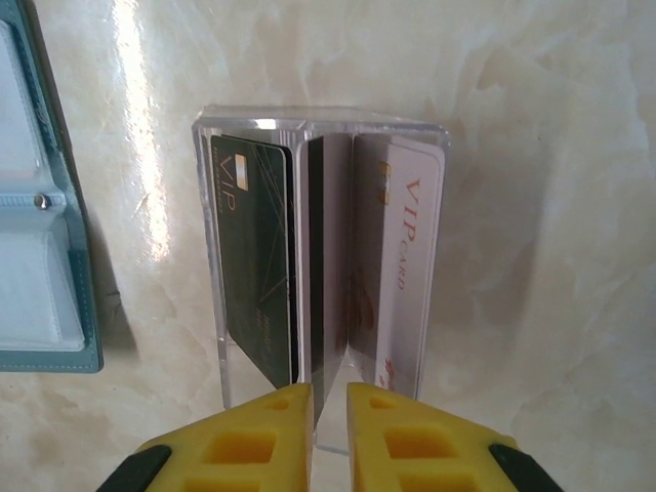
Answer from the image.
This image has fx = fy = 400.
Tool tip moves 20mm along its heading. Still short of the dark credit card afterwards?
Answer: Yes
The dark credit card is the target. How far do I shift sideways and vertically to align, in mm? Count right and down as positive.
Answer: (-25, -7)
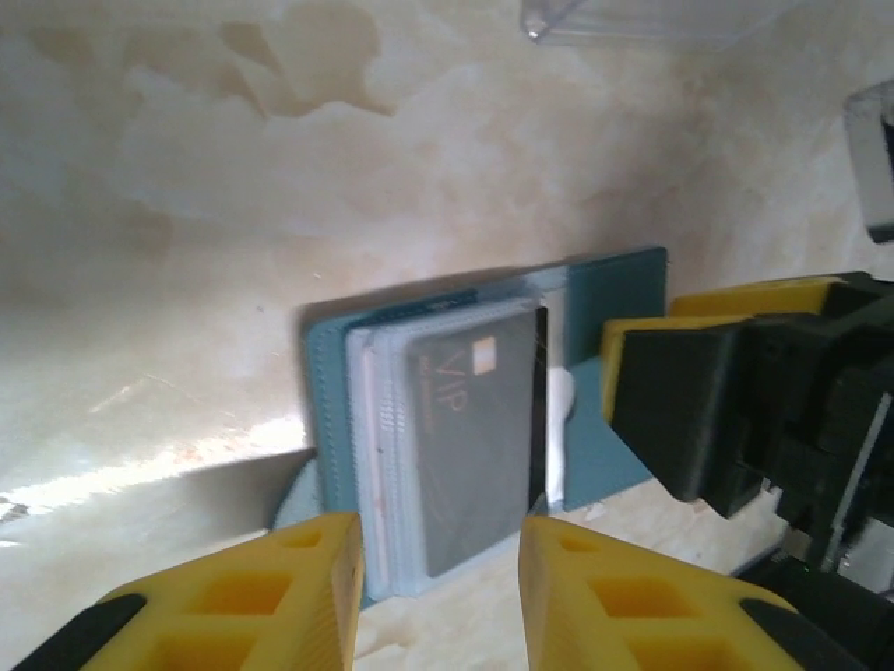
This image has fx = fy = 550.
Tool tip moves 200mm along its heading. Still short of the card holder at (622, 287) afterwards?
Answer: No
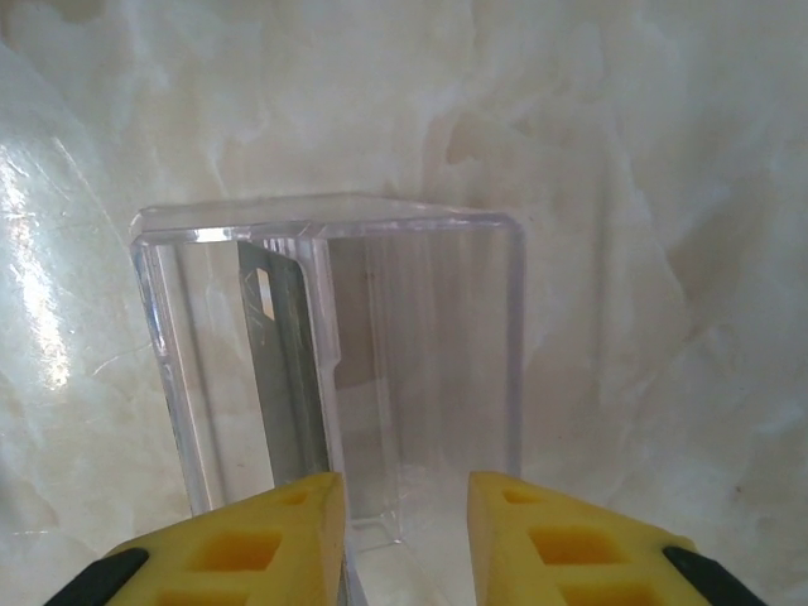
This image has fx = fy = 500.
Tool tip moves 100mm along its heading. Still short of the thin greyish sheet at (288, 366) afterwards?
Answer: No
